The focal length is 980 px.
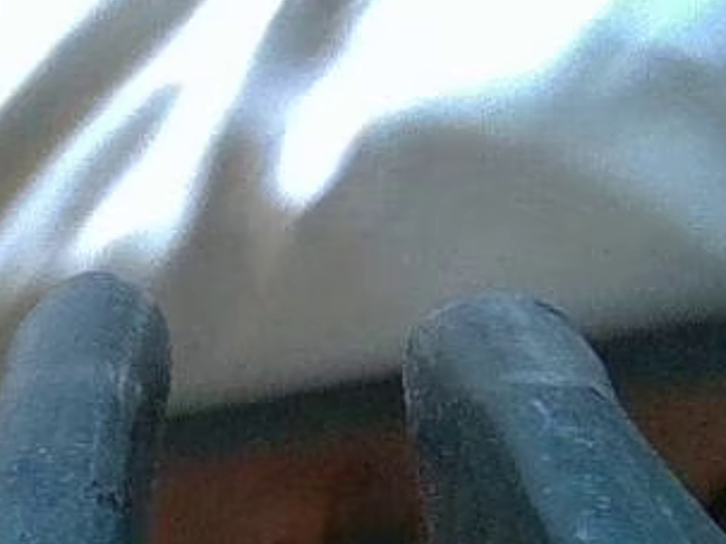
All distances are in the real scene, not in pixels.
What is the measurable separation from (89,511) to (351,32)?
167mm

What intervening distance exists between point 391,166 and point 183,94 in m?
0.048

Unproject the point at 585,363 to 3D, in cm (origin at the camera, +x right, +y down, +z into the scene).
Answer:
(1.9, 0.8, 8.8)

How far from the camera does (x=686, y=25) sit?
0.709 ft

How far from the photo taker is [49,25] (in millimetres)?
204

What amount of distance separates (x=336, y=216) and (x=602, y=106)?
62 millimetres

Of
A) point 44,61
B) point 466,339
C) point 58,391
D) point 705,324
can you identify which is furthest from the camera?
point 705,324

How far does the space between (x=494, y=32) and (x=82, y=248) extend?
0.102m

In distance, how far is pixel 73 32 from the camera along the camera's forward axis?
204mm

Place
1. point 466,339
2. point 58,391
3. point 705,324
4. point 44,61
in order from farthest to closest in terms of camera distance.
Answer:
point 705,324, point 44,61, point 466,339, point 58,391

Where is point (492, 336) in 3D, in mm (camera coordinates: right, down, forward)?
(12, 6, 92)

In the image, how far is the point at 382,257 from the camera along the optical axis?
21.4cm

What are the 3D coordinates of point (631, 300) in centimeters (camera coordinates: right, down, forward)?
(6.3, 0.7, 23.9)

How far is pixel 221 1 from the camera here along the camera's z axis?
20.6cm

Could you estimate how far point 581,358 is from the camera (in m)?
0.088

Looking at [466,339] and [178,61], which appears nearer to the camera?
[466,339]

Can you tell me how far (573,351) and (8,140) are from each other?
0.503ft

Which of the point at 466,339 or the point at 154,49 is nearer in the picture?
the point at 466,339

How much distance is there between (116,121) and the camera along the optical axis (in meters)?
0.204

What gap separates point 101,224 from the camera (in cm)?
20.4

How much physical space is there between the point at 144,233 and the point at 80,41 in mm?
45

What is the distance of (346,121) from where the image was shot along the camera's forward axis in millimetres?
210
